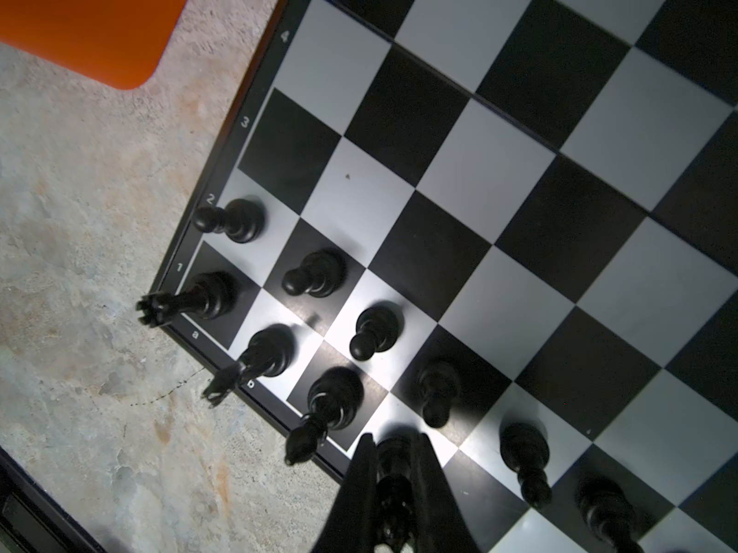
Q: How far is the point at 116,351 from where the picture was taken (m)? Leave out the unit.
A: 0.179
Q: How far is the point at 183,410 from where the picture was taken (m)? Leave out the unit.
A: 0.172
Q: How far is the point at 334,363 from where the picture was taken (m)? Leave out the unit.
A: 0.123
